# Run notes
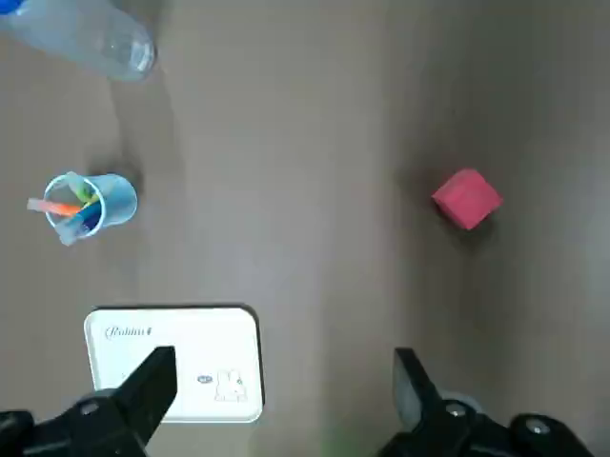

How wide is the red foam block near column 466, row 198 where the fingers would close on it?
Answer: My estimate is 7.1 centimetres.
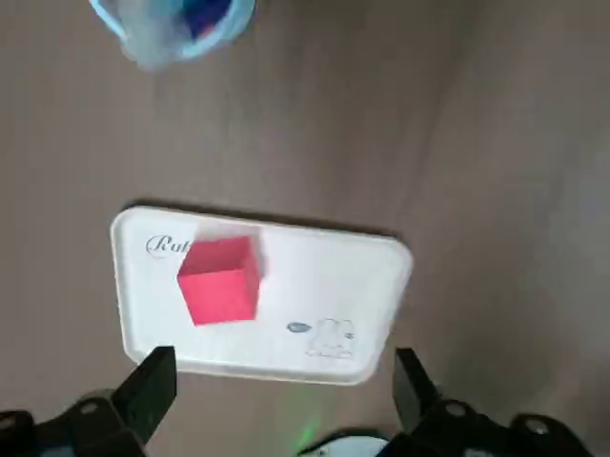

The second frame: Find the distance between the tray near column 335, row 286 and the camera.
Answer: 42.5 centimetres.
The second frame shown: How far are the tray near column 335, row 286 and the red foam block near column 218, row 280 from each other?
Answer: About 14.0 centimetres apart.
